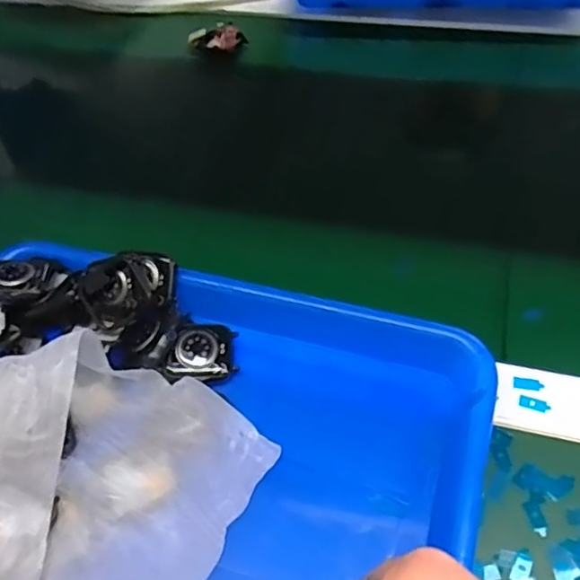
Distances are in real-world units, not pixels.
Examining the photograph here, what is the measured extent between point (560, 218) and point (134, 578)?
2.254 feet

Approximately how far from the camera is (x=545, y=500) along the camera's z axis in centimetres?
30.4

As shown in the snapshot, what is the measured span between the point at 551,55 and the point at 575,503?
0.49m

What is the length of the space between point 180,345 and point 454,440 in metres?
0.16

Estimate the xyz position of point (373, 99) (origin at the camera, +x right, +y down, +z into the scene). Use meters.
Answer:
(0.147, -0.337, 1.042)

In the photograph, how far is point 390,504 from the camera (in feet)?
1.02

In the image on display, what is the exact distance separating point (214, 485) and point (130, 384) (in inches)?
3.56

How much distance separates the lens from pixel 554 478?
0.31 meters

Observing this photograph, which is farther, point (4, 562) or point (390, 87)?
point (390, 87)

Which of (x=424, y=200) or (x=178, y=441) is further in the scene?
(x=424, y=200)

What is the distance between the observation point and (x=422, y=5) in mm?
580

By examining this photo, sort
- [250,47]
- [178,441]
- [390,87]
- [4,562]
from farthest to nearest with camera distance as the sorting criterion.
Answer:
[390,87] > [250,47] > [178,441] > [4,562]

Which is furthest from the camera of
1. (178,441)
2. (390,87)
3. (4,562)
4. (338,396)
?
(390,87)

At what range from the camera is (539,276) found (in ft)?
2.36

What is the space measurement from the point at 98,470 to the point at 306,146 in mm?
559

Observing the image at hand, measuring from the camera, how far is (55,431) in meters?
0.29

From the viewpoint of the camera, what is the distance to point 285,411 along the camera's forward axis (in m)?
0.35

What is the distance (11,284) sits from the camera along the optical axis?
368 mm

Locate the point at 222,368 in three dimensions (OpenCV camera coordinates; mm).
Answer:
(-40, 47, 352)

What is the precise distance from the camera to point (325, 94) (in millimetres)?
763

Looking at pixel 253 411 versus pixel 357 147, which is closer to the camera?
pixel 253 411

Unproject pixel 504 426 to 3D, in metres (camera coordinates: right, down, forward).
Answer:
(0.120, 0.076, 0.329)

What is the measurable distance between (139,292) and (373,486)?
0.18 m
